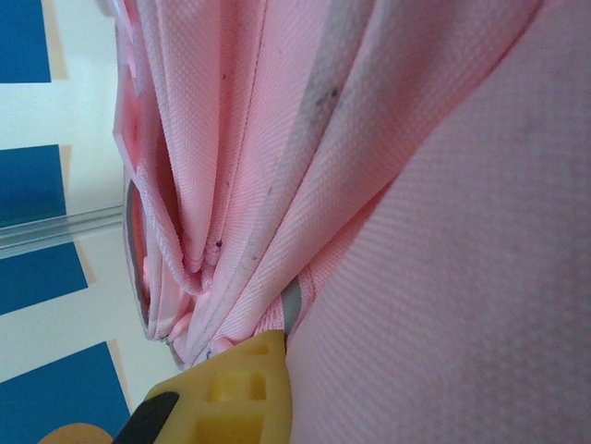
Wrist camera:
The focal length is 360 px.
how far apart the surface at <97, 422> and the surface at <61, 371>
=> That's roughly 10.9 centimetres.
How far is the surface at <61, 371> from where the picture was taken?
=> The surface at <61, 371> sits about 62.7 centimetres away.
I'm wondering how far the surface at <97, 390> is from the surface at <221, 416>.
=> ~72.6 centimetres
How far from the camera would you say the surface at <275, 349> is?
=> Approximately 8.1 centimetres.
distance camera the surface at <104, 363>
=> The surface at <104, 363> sits about 66.1 centimetres away.
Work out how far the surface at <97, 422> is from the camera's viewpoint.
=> Roughly 62.5 centimetres from the viewpoint.
